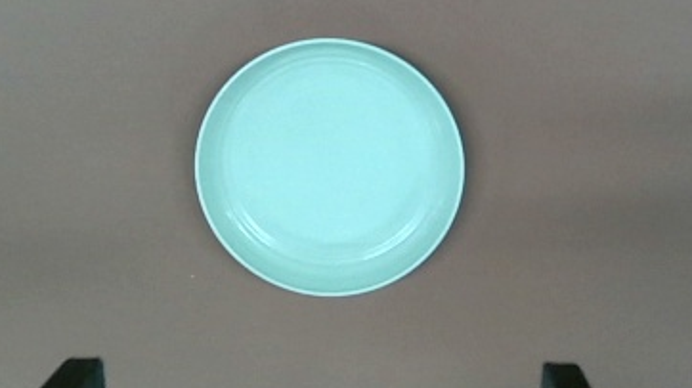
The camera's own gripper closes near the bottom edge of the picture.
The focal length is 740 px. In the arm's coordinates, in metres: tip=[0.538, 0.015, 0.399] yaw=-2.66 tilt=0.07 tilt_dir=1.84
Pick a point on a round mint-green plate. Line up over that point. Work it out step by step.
Round mint-green plate: pixel (329, 150)
Spot straight below the gripper: (367, 92)
Gap right in the image ≈ -0.029 m
Gap up in the image ≈ -0.046 m
Image right, in the arm's axes = (cos(yaw), sin(yaw)) = (cos(-2.66), sin(-2.66)) = (-0.886, -0.463)
Image up, in the arm's axes = (-sin(yaw), cos(yaw)) = (0.463, -0.886)
Move = gap right × image right + gap up × image up = -0.029 × (-0.886, -0.463) + (-0.046) × (0.463, -0.886) = (0.004, 0.054) m
Target = tip + move = (0.538, 0.015) + (0.004, 0.054) = (0.542, 0.069) m
Length of the move = √(0.004² + 0.054²) = 0.054 m
Lined up already (within 0.02 m)? 0.054 ≥ 0.02, so no
